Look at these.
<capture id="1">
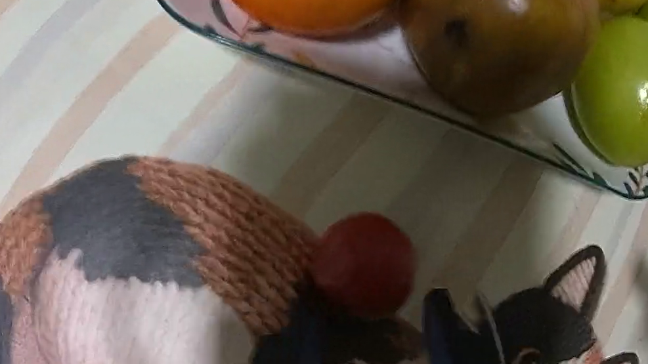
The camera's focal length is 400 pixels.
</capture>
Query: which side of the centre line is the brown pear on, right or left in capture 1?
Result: right
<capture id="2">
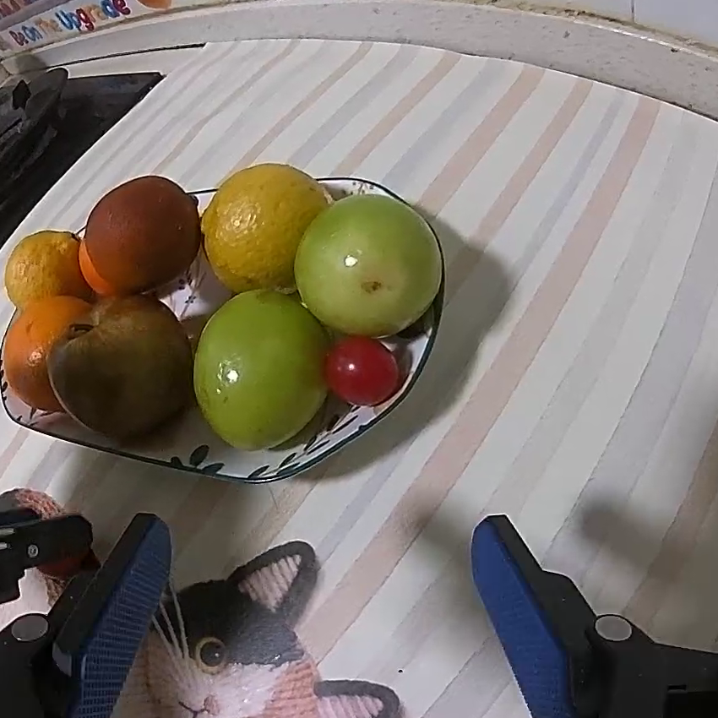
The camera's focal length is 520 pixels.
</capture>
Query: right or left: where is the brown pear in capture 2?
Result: left
